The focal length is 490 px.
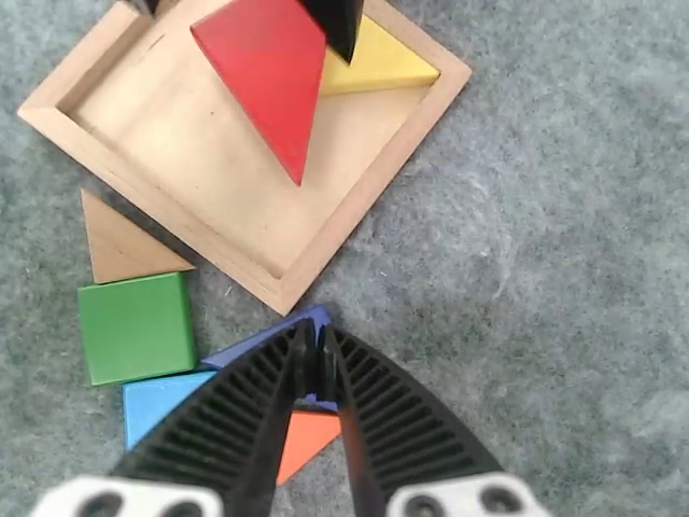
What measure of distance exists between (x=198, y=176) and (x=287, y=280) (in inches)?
2.21

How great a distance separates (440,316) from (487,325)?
1.9 centimetres

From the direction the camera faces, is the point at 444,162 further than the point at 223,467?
Yes

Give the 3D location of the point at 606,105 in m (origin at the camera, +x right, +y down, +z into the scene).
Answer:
(0.116, -0.064, 0.213)

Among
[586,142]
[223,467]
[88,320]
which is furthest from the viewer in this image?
[586,142]

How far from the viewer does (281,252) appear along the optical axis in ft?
0.638

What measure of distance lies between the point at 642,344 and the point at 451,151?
0.112 metres

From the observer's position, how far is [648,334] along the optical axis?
20.3 centimetres

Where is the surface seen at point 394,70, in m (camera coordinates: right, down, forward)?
(0.022, -0.074, 0.200)

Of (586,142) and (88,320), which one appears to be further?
(586,142)

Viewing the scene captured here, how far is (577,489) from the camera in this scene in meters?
0.194

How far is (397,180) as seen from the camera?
20.4cm

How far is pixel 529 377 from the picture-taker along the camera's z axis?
0.649ft

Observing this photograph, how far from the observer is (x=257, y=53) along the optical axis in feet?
0.576

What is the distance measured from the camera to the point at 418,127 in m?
0.201

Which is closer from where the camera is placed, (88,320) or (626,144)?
(88,320)

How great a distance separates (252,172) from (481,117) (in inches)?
3.93

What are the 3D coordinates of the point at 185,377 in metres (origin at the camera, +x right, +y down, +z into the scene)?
(-0.057, 0.046, 0.182)

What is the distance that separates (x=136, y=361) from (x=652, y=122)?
0.235 meters

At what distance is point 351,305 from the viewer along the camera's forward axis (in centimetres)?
19.7

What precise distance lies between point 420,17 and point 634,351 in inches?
6.56

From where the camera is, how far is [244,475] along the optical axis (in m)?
0.081

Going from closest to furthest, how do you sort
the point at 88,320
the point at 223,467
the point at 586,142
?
the point at 223,467
the point at 88,320
the point at 586,142
